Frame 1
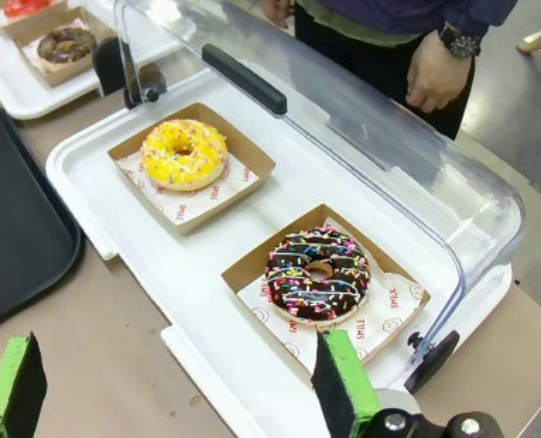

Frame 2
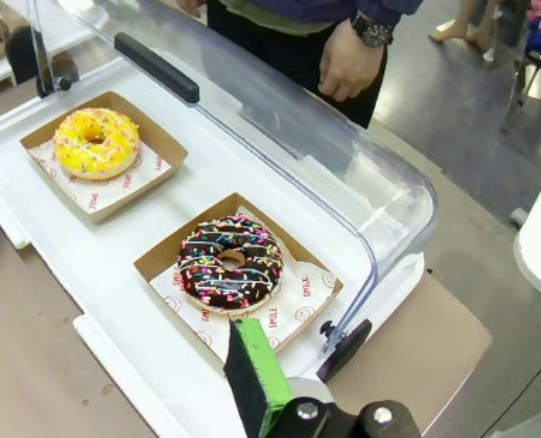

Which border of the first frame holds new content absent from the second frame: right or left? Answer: left
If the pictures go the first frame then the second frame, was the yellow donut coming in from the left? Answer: no
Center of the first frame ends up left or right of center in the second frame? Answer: left
